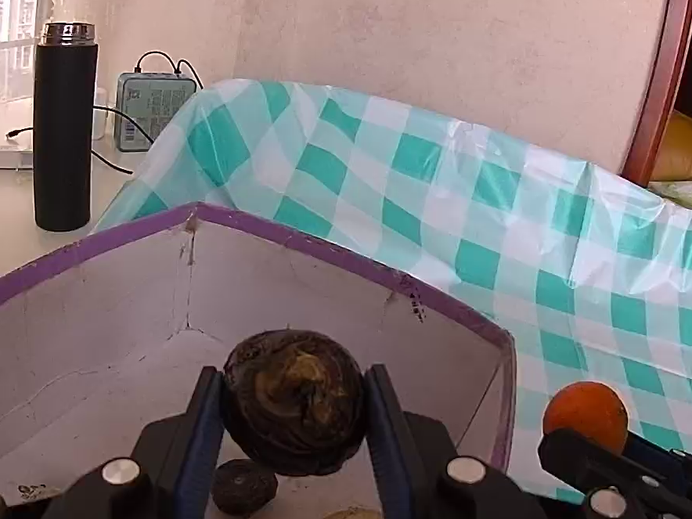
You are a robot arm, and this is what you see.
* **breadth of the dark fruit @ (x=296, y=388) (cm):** 3.2
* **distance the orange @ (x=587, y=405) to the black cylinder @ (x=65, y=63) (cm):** 48.3
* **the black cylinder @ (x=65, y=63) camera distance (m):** 0.400
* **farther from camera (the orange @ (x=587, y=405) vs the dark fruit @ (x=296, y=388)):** orange
